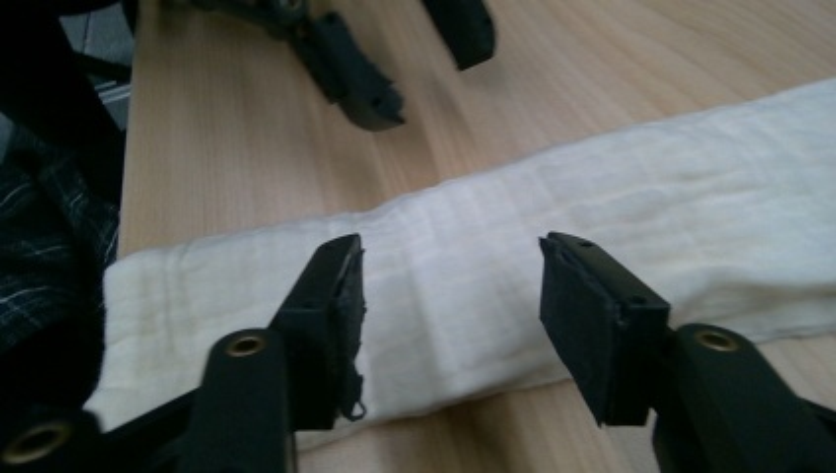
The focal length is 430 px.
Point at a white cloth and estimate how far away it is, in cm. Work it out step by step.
Pixel: (698, 192)
Edge pixels: (449, 182), (492, 391)
Apparent span = sqrt((492 - 449)^2 + (391 - 182)^2) = 213 px
Actual span: about 7.0 cm
Distance from the camera = focal length * actual span / apparent span = 430 * 7.0 / 213 = 14.1 cm
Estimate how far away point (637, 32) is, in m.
0.189
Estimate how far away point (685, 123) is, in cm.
15.1
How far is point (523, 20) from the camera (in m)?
0.202
